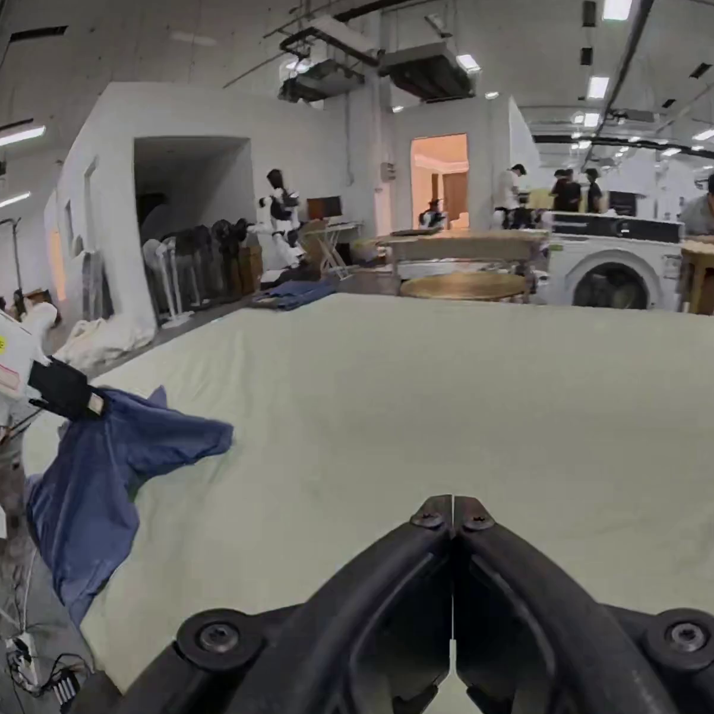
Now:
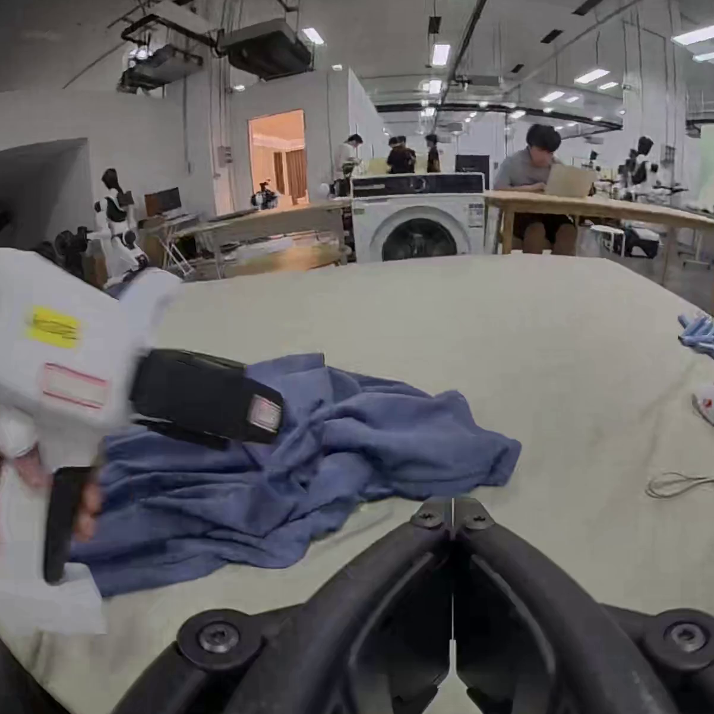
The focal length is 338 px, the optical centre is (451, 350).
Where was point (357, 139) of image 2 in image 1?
[521, 168]
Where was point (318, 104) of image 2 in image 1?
[480, 130]
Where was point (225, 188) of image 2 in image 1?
[387, 202]
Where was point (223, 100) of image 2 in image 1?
[385, 118]
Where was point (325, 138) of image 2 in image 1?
[486, 164]
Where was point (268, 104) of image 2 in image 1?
[430, 126]
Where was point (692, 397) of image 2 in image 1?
out of view
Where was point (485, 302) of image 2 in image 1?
out of view
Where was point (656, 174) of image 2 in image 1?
out of view
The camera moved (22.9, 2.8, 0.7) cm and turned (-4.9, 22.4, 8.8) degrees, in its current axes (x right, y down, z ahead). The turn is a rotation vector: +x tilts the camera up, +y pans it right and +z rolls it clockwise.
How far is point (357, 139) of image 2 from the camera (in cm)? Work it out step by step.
Match in image 1: (521, 168)
Lens distortion: too large to triangulate
Depth ≈ 458.1 cm
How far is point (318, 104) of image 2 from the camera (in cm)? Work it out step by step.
Match in image 1: (480, 130)
Lens distortion: too large to triangulate
Depth ≈ 467.5 cm
